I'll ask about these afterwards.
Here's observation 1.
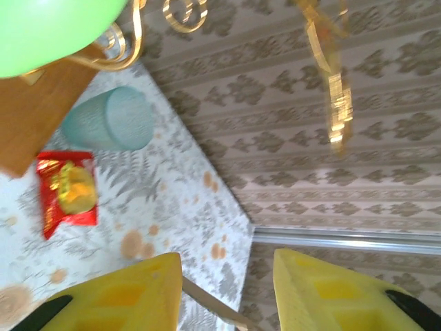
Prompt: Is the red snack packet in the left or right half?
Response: left

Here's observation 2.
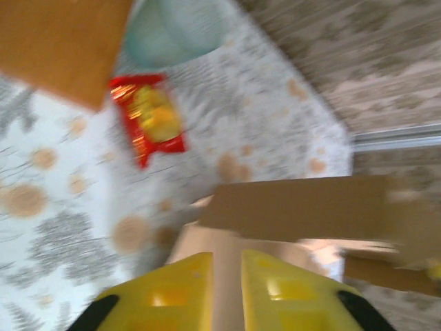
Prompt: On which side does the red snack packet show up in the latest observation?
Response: left

